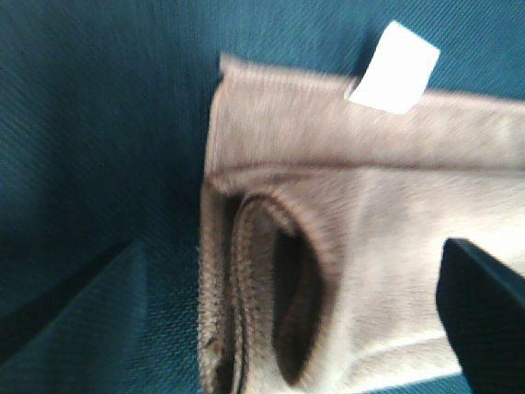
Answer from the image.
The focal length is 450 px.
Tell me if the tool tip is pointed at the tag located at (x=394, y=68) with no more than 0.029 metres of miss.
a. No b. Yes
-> a. No
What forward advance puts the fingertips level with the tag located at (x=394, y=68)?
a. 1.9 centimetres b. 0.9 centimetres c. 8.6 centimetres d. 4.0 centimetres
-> c. 8.6 centimetres
